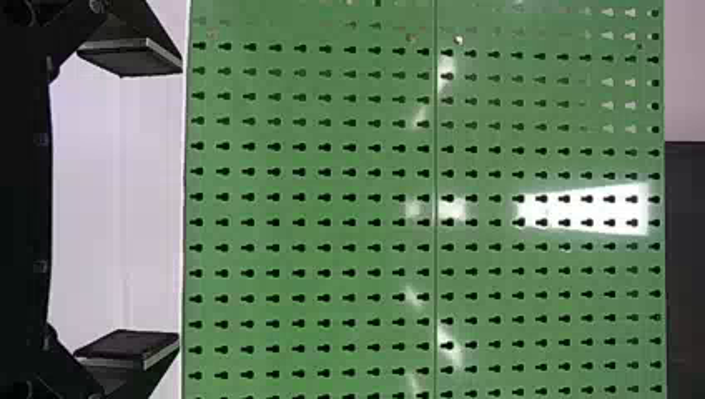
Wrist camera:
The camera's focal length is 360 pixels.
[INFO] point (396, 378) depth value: 0.72 meters
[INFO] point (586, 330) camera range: 0.74 meters
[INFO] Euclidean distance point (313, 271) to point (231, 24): 0.52 meters
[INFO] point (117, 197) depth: 0.63 meters
